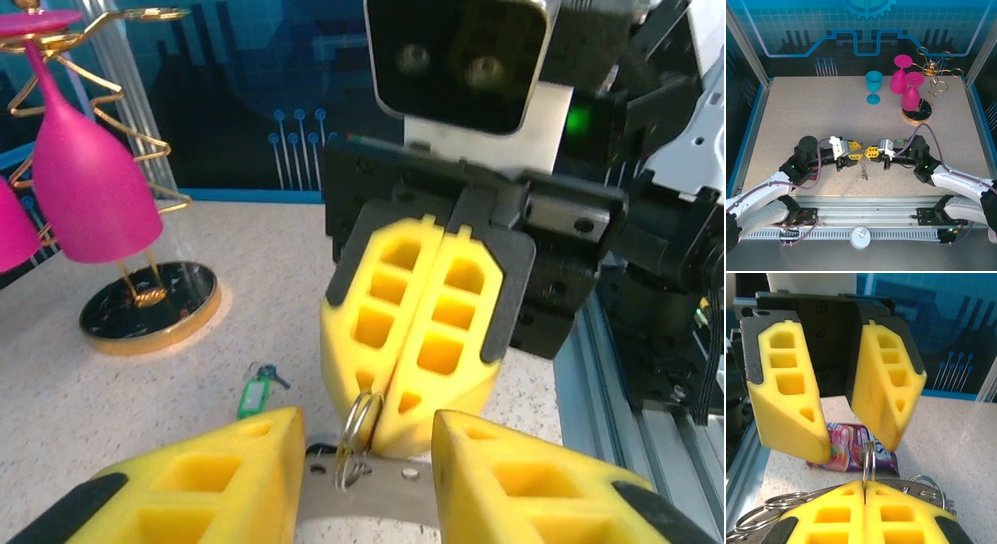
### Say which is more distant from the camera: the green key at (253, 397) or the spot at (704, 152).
green key at (253, 397)

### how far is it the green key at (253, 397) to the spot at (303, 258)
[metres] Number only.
0.238

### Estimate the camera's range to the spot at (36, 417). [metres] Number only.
0.404

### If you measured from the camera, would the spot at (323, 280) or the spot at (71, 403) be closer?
spot at (71, 403)

